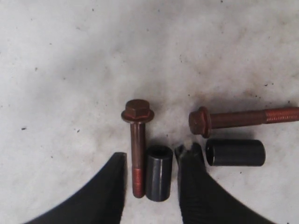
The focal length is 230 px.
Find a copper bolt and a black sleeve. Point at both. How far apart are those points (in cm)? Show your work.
Copper bolt: pixel (136, 154), depth ≈ 14.5 cm
Black sleeve: pixel (158, 173), depth ≈ 14.4 cm
Offset across the image ≈ 1.8 cm
Depth offset = 14.5 - 14.4 = 0.1 cm
Total distance = sqrt(offset across the image^2 + depth offset^2) = sqrt(1.8^2 + 0.1^2) = 1.8 cm
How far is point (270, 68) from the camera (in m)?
0.145
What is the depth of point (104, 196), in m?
0.074
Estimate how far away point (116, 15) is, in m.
0.131
